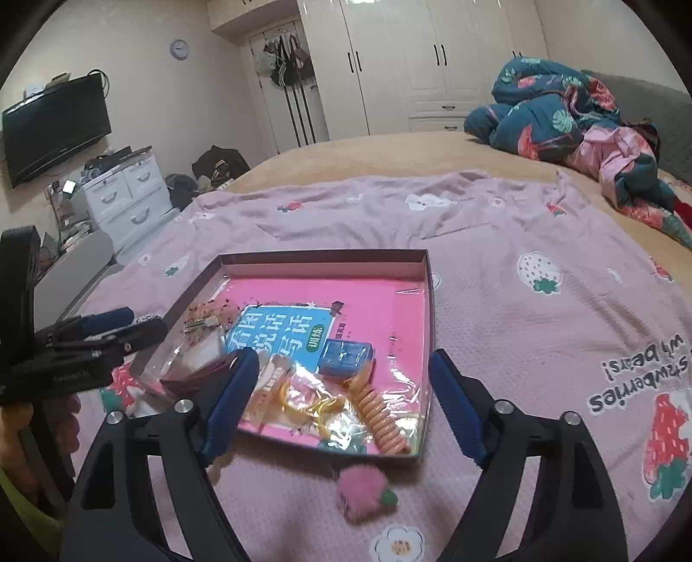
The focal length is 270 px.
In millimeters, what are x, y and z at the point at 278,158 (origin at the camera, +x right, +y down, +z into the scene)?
(-346, -663, 1267)

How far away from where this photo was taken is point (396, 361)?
8.90 inches

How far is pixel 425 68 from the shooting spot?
1.72 m

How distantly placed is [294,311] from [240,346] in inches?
2.93

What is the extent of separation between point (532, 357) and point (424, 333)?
10.9 centimetres

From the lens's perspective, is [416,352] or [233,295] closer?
[416,352]

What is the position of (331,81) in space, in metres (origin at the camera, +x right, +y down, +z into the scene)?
(-0.115, -1.905, 1.964)

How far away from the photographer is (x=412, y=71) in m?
1.76

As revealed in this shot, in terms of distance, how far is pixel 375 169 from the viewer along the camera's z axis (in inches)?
29.39

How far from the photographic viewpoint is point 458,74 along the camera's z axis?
1.68 meters

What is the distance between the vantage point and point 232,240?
0.47 meters

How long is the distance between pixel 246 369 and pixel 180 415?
3.6 centimetres

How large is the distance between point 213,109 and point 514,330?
290.2 centimetres

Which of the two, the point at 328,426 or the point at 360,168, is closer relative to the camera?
the point at 328,426

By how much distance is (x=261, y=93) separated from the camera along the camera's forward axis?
254.9 centimetres

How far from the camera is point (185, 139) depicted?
1731 mm

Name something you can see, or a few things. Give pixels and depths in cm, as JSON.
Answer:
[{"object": "fluffy pink pompom", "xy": [363, 497], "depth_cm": 11.7}]

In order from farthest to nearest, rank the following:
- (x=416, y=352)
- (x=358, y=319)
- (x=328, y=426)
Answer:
1. (x=358, y=319)
2. (x=416, y=352)
3. (x=328, y=426)
